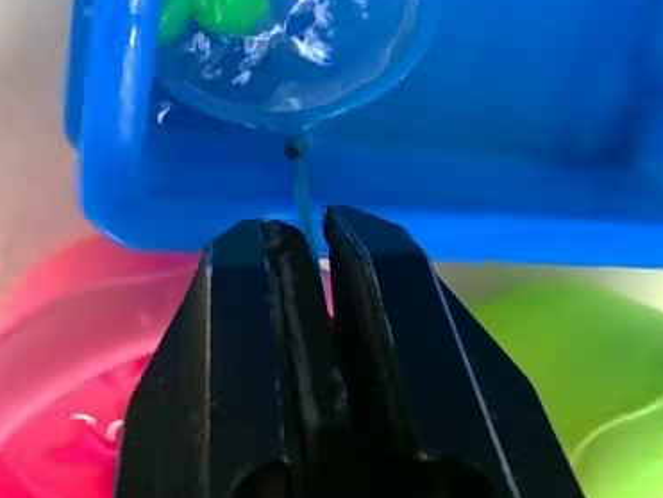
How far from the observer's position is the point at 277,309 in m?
0.070

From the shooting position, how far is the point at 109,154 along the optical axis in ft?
0.372

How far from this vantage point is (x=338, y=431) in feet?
0.206

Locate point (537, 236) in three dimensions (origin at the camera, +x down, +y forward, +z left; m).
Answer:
(-0.003, 0.143, -0.040)

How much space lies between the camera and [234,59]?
160 mm

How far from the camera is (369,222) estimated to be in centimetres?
8.3

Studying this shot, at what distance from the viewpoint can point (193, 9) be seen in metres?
0.157

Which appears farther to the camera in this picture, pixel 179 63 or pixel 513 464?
pixel 179 63

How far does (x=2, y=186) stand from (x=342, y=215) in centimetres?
12.6

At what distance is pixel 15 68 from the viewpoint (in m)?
0.166

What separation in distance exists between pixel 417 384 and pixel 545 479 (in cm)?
1.2

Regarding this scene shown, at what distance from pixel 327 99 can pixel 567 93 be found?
0.264 ft

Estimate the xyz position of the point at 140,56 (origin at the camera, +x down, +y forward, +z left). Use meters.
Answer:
(-0.032, 0.112, 0.032)

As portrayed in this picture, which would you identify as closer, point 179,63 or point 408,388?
point 408,388

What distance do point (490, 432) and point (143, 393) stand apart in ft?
0.100

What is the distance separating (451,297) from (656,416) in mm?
99

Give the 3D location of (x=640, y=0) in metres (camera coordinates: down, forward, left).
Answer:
(-0.072, 0.206, -0.089)

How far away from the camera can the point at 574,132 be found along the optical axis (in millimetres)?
211

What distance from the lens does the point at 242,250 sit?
7.9 centimetres
